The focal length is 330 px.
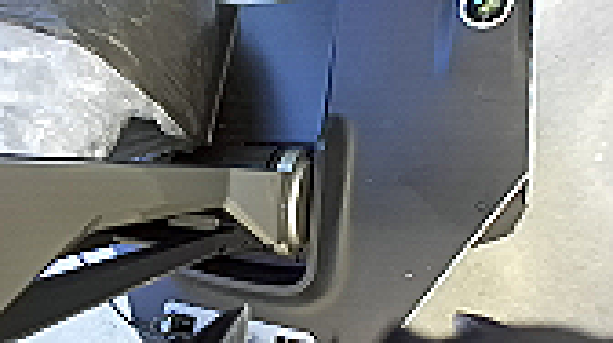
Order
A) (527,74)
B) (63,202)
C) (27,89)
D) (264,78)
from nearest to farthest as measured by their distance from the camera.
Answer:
(63,202)
(27,89)
(527,74)
(264,78)

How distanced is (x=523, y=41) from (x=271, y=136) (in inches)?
12.10

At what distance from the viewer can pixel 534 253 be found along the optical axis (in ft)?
1.942

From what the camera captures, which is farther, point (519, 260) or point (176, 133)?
point (519, 260)

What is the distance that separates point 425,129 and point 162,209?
29.4cm

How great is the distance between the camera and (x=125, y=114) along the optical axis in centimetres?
30.7

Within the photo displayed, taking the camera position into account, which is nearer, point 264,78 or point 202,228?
point 202,228

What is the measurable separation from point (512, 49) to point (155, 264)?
0.401 meters

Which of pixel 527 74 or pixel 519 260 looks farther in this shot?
pixel 519 260

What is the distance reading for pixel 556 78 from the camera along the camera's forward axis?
0.577m

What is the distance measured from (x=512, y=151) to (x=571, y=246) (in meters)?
0.357

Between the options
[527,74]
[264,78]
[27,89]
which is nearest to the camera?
[27,89]

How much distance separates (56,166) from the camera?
14.3 centimetres

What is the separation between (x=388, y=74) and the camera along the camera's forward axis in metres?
0.392

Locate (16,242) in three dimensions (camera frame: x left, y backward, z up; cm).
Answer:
(11.3, -12.9, -2.8)

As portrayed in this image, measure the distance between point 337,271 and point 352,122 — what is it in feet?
0.580

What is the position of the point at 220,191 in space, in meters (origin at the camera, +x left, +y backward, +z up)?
(0.063, -0.245, -0.015)

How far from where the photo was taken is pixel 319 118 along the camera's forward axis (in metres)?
0.410

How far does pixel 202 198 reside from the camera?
226 mm

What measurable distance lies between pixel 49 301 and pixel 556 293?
716 mm

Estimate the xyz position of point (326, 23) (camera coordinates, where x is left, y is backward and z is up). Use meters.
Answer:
(-0.027, -0.420, 0.189)

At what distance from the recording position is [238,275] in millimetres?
402

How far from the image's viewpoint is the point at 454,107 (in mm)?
370
